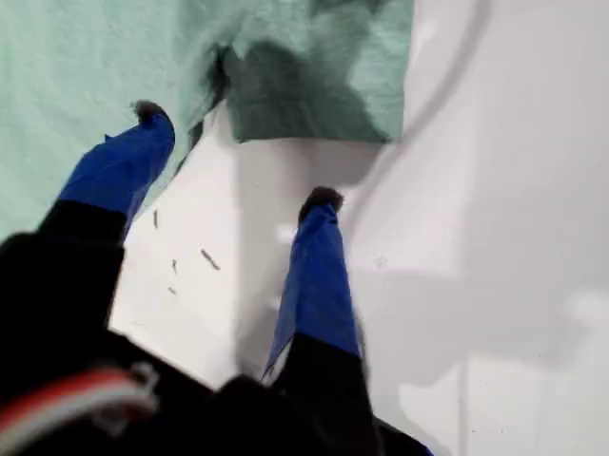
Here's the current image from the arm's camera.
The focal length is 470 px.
Q: Find the distance between the spot at pixel (394, 372) and the camera. Reply in plain English.
A: It's about 25.2 cm away.
Q: Depth-wise, the spot at pixel (604, 345) or the spot at pixel (181, 336): which comes first? Reply in plain English.
A: The nearer one is the spot at pixel (604, 345).
Q: What is the true 3D distance from the spot at pixel (384, 314) to the spot at pixel (394, 372)? Reply in plain English.
A: The distance is about 3.7 cm.
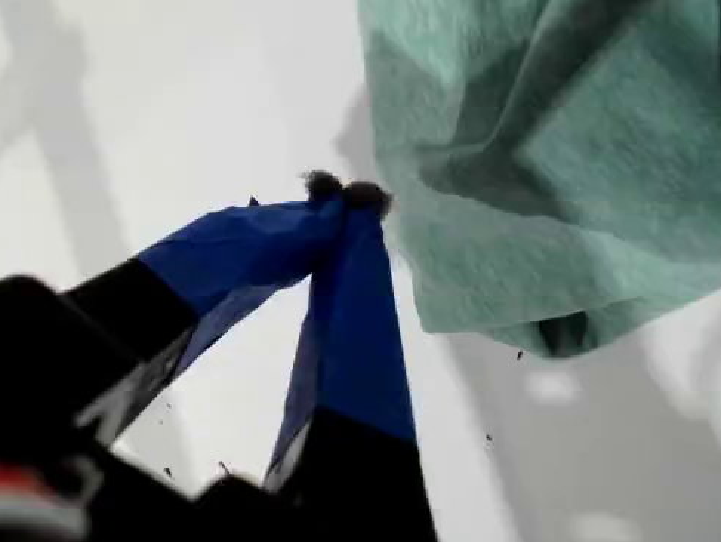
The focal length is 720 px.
Q: Find the distance between the spot at pixel (595, 413) and the camera. Reply in plain English.
A: It's about 20.9 cm away.
Q: Depth-wise, the spot at pixel (634, 484) or the spot at pixel (131, 206): which comes first? Reply in plain English.
A: The nearer one is the spot at pixel (634, 484).
Q: What is the true 3D distance from the spot at pixel (595, 413) to the spot at pixel (293, 182)? Reply in plain English.
A: The distance is about 11.3 cm.
